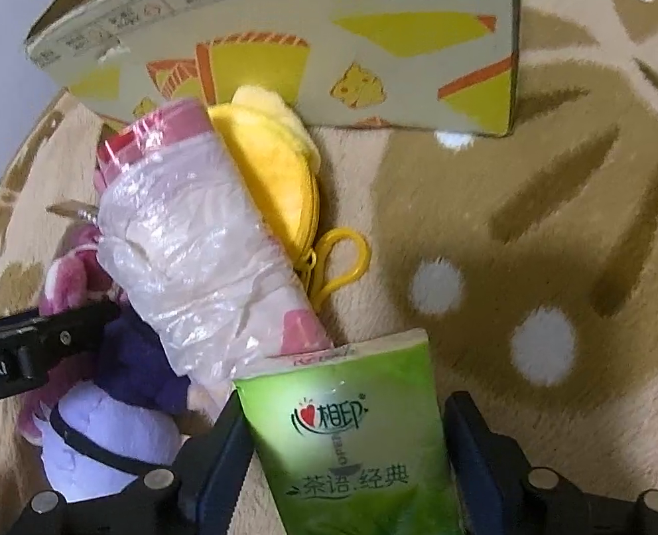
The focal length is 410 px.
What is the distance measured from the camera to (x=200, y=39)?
144mm

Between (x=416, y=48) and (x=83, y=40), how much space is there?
0.489ft

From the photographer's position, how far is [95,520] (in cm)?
6.0

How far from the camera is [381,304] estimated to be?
15.6cm

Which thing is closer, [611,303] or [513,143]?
[611,303]

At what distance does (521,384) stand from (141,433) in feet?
0.463

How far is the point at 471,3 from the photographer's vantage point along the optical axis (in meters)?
0.101

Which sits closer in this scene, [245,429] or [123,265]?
[245,429]

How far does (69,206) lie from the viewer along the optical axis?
247mm

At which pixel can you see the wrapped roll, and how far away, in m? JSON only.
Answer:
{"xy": [200, 266], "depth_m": 0.122}

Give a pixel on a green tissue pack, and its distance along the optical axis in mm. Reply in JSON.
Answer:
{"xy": [359, 458], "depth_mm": 95}

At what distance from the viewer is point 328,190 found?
183 millimetres

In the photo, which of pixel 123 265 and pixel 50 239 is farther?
pixel 50 239

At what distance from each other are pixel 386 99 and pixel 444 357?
0.107m

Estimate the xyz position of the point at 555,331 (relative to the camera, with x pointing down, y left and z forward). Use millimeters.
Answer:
(22, -80, 128)

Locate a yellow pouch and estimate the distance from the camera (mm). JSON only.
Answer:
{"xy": [273, 166], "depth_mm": 152}

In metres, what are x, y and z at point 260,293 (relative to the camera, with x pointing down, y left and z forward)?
(0.008, 0.022, 0.129)

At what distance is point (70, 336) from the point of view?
13.5cm

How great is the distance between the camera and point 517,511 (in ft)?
0.198

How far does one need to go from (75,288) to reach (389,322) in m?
0.133

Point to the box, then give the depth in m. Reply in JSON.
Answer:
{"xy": [313, 40], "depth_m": 0.136}
